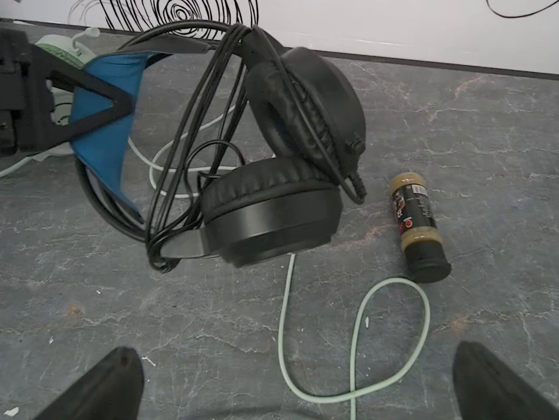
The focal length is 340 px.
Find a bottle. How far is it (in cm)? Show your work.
Position in the image: (418, 229)
Edges: (401, 233), (435, 222)
Apparent size = √((435 − 401)² + (233 − 222)²) = 36 px
True size ≈ 3.6 cm
Depth = focal length × true size ÷ apparent size = 340 × 3.6 ÷ 36 = 34.0 cm
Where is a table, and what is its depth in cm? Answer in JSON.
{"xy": [555, 182], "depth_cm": 40.1}
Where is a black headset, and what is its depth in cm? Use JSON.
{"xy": [273, 214], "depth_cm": 19.6}
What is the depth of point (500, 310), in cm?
32.2
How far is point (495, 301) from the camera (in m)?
0.33
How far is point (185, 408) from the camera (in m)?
0.29
